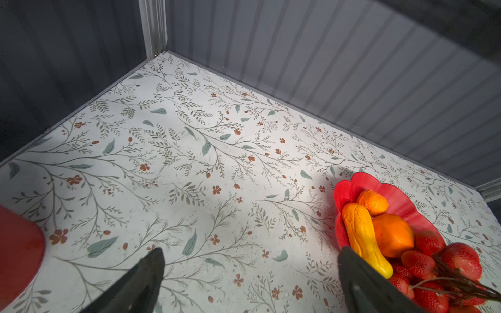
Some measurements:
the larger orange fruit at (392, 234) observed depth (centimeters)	30.6
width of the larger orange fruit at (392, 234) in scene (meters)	0.061
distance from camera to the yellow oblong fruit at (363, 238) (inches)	12.2
